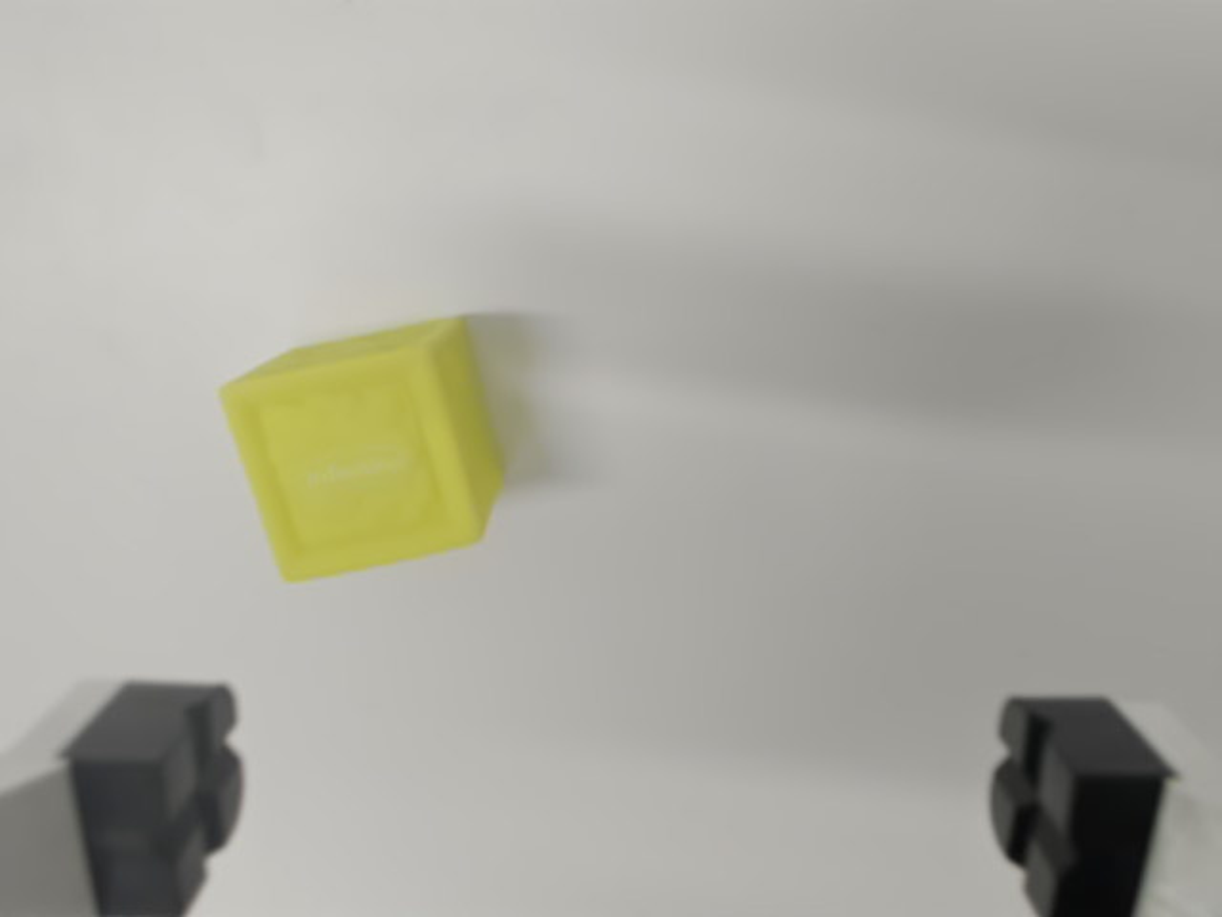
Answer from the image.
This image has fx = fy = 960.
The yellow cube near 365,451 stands 2in high.
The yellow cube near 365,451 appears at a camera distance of 10in.
